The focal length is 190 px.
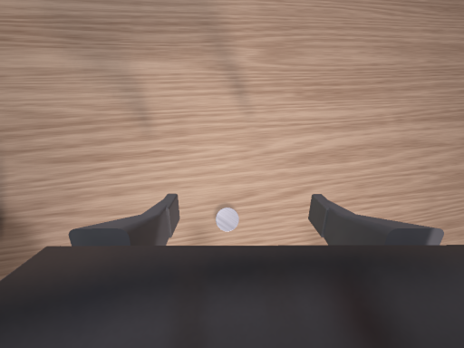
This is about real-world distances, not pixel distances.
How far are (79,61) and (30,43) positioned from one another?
0.136ft

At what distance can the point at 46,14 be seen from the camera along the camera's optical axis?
165mm

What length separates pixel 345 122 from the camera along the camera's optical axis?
0.608ft

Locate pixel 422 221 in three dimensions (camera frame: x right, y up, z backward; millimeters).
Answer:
(177, -44, -176)

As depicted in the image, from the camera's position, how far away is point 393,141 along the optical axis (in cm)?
18.9

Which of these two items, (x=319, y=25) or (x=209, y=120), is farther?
(x=319, y=25)

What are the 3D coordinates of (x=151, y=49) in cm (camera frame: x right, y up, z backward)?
(-7.3, 11.3, -17.2)

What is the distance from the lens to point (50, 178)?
0.463 ft

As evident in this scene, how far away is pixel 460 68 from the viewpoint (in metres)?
0.22

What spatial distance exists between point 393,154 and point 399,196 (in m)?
0.04

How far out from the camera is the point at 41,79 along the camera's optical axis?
15.4cm

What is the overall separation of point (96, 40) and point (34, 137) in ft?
0.32

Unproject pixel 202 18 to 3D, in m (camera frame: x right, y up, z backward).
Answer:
(-0.029, 0.152, -0.185)

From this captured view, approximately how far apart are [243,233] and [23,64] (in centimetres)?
22.5

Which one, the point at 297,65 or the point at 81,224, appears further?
the point at 297,65

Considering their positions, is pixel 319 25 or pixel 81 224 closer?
pixel 81 224

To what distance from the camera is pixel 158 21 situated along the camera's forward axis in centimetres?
17.8

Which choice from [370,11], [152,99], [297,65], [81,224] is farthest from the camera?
[370,11]

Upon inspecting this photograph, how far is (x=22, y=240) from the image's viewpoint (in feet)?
0.43

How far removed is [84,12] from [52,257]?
0.733 feet

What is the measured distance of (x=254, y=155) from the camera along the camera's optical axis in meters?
0.17

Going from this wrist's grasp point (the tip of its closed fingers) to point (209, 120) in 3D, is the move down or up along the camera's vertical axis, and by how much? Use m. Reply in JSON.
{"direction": "up", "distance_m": 0.066}

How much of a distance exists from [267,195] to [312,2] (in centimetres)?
22.0

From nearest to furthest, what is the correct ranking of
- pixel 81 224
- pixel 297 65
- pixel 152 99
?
pixel 81 224, pixel 152 99, pixel 297 65

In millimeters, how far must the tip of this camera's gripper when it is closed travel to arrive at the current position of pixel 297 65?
160

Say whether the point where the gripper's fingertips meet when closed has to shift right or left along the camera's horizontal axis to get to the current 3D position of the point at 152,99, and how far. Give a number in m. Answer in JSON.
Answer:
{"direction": "left", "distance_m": 0.076}

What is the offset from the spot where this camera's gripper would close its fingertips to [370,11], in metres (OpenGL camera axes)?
(0.151, 0.207, -0.103)
